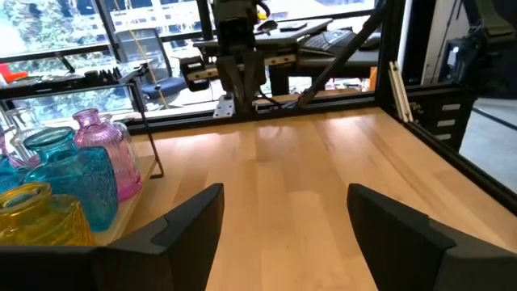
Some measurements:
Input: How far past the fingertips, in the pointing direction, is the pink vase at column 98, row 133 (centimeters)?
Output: 23.0cm
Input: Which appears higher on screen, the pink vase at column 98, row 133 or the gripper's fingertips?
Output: the pink vase at column 98, row 133
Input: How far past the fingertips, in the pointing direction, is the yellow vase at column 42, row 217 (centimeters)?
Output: 10.3cm
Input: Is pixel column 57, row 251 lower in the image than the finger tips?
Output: yes
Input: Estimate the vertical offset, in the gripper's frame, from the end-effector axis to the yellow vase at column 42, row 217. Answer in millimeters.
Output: down: 84mm
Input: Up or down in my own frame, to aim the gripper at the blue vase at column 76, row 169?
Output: down
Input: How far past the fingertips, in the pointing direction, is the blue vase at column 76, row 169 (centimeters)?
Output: 15.4cm
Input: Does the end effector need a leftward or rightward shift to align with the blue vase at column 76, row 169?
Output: left
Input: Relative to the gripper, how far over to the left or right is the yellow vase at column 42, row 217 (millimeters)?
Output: left: 210mm
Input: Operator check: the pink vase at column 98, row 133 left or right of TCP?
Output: left
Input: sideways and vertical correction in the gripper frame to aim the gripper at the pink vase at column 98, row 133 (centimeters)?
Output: left: 22.5cm, then down: 4.3cm
